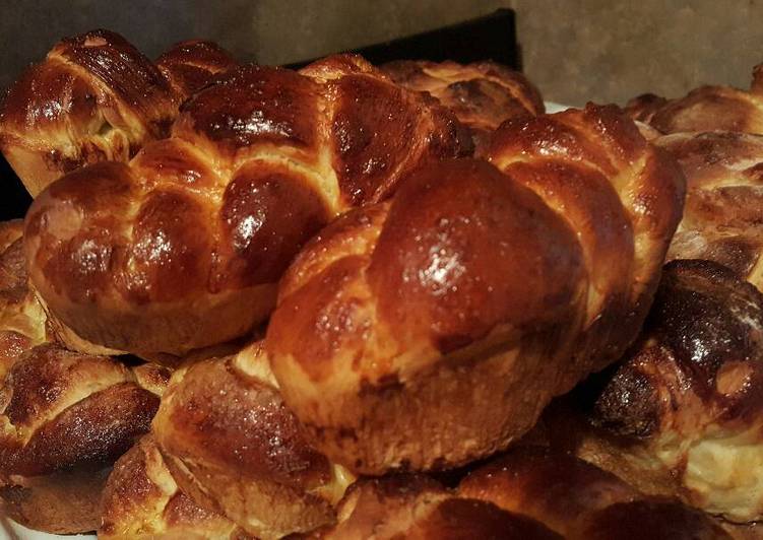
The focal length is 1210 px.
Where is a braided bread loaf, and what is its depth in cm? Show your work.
Location: (223, 203)
Edge pixels: (49, 304), (415, 93)
Span in pixels = sqrt((415 - 49)**2 + (304 - 93)**2) = 422 px
Physical span ~ 19.0 cm
Depth = focal length * physical span / span in pixels = 1210 * 19.0 / 422 = 54.5 cm
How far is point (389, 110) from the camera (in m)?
0.57
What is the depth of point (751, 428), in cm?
55.9
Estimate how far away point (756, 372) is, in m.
0.56
